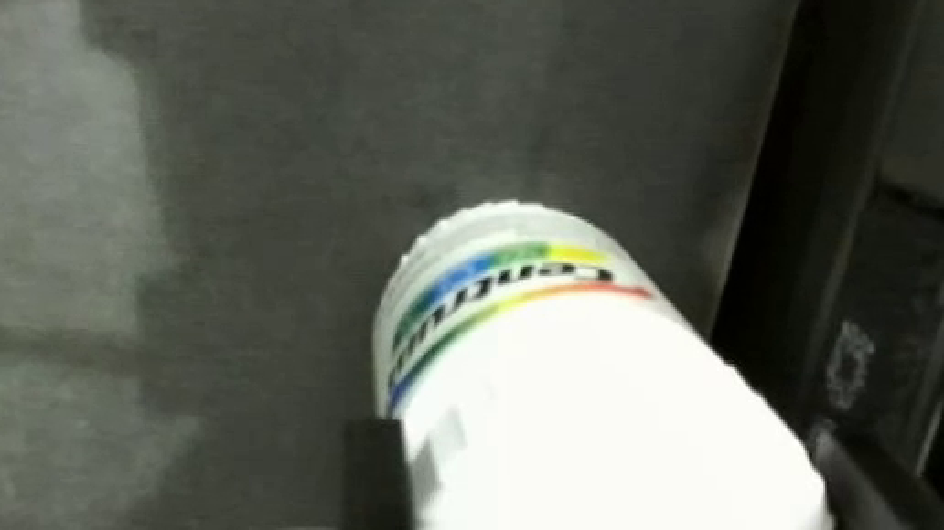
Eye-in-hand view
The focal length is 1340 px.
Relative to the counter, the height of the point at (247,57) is 0.0 cm.
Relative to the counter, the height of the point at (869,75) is 2.3 cm.
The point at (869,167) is 3.2 cm above the counter.
